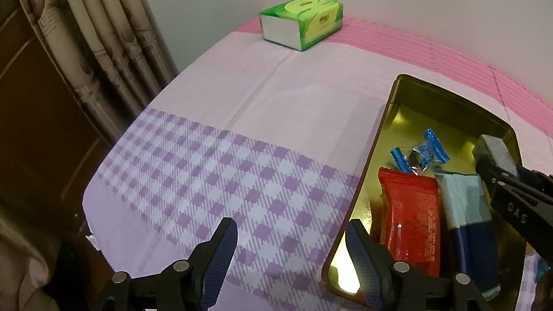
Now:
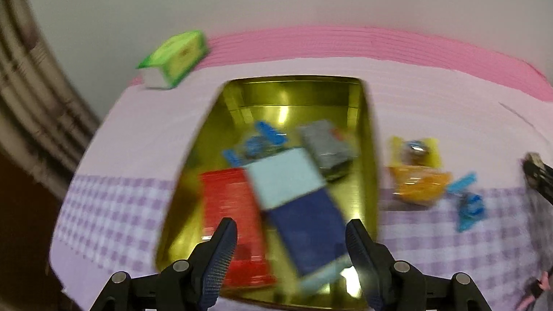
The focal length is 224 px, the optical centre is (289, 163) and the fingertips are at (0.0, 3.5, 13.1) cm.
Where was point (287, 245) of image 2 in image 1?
[467, 267]
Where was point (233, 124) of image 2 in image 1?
[391, 120]
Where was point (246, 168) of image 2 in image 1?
[440, 182]
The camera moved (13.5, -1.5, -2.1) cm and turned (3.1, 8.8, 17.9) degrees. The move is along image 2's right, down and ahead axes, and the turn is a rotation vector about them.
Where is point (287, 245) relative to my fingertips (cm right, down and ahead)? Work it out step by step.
In image 1: (467, 267)
Lens distortion: too large to triangulate
Estimated depth ≈ 15.3 cm
Right of the camera ≈ -0.1 cm
Down from the camera ≈ 5.8 cm
Offset = (right, down, depth) - fingertips = (-0.1, 5.8, 15.3) - (0.0, 3.5, 13.1) = (-0.1, 2.3, 2.2) cm
Between the fingers? no
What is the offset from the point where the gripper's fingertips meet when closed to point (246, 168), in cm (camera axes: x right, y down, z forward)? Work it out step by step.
In image 1: (440, 182)
Lens distortion: too large to triangulate
Estimated depth ≈ 19.5 cm
Right of the camera = (x - centre x) · depth / focal length = (246 - 289) · 19.5 / 224 = -3.7 cm
Down from the camera = (y - centre y) · depth / focal length = (168 - 163) · 19.5 / 224 = 0.4 cm
Offset = (right, down, depth) - fingertips = (-3.7, 0.4, 19.5) - (0.0, 3.5, 13.1) = (-3.7, -3.1, 6.4) cm
Between the fingers? no
